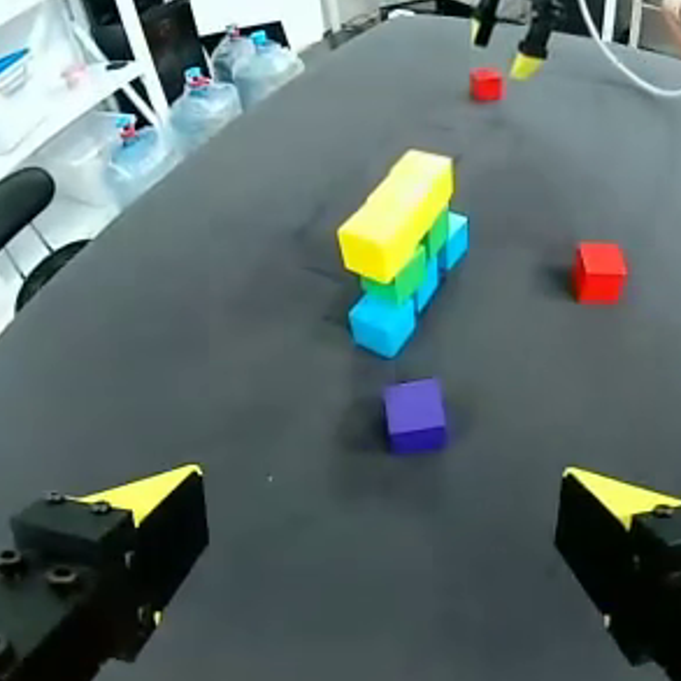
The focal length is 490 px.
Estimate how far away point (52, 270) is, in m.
1.017
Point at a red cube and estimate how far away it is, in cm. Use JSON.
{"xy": [598, 261], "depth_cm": 31.3}
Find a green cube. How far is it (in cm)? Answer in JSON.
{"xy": [396, 291], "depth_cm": 28.9}
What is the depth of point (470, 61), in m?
0.634
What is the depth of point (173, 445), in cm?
28.6
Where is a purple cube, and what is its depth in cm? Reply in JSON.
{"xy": [412, 403], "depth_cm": 26.0}
